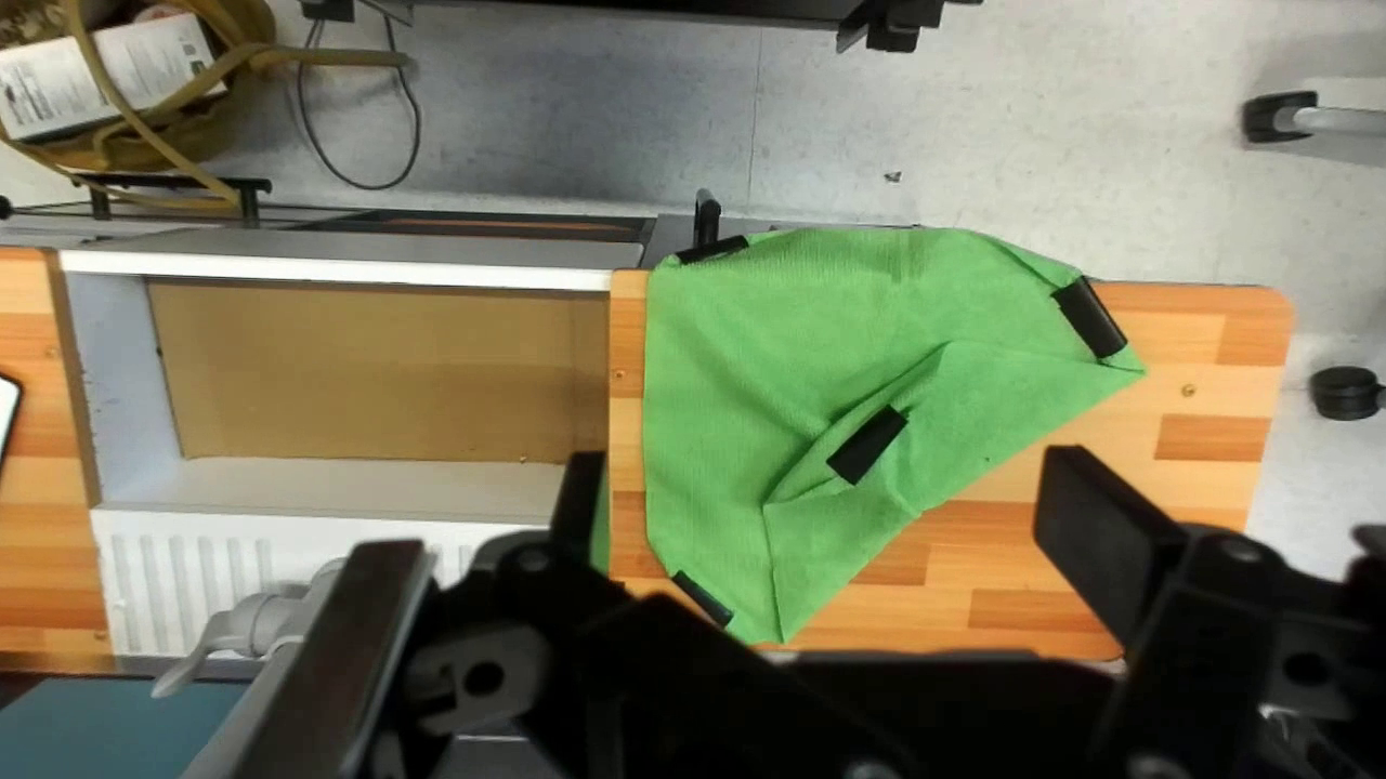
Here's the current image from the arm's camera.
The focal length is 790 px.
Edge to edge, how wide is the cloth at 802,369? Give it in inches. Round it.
about 11 inches
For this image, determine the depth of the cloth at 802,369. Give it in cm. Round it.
about 48 centimeters
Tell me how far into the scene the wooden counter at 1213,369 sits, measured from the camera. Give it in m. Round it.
about 0.48 meters
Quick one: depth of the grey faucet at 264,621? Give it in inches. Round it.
about 21 inches
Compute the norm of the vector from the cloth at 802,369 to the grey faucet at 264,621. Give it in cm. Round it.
about 39 centimeters
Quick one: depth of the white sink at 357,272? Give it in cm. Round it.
about 51 centimeters
